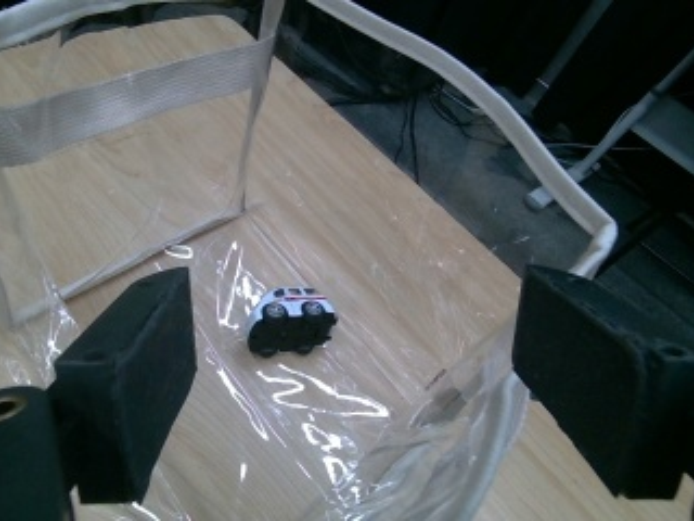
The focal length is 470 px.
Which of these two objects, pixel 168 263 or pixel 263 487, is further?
pixel 168 263

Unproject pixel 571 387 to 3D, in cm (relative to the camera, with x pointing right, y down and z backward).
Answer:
(3.7, 2.1, -8.1)

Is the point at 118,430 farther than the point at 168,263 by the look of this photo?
No

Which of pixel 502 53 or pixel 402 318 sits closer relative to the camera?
pixel 402 318

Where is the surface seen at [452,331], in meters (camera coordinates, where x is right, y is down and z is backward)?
(0.090, 0.061, -0.416)

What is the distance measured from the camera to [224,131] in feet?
1.537

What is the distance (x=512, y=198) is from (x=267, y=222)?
1.918m

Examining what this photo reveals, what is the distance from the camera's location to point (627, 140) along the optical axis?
245.5 cm

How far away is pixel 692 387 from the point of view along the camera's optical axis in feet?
0.215

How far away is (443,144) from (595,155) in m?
0.715

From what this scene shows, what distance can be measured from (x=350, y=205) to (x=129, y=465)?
1.350 ft

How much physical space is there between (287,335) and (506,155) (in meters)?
2.235

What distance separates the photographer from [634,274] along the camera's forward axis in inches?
81.20

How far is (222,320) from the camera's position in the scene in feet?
1.138

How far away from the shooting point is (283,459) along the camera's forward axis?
0.305 metres

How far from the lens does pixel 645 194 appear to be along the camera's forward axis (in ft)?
8.116

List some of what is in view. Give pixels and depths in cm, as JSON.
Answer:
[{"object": "small black-and-white toy car", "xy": [289, 320], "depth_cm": 32.3}]

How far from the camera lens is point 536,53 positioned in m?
2.663
